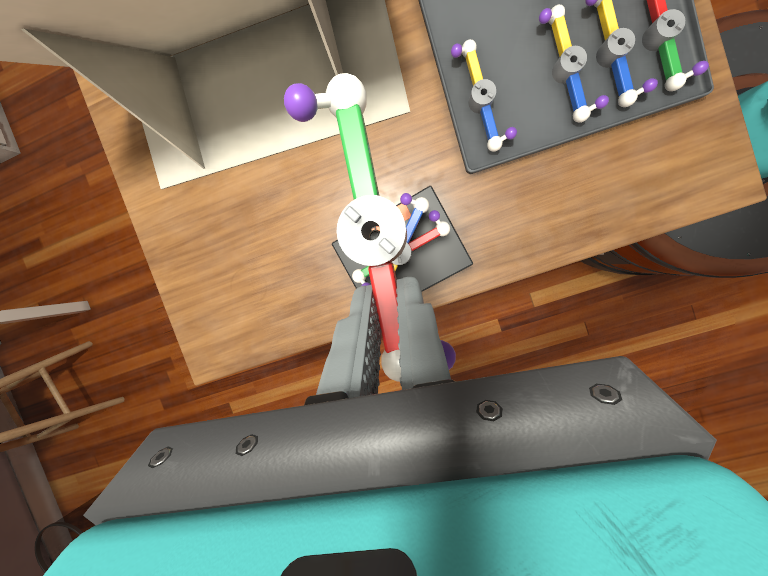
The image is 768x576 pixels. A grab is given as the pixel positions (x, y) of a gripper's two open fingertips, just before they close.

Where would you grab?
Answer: [[462, 110], [499, 91]]

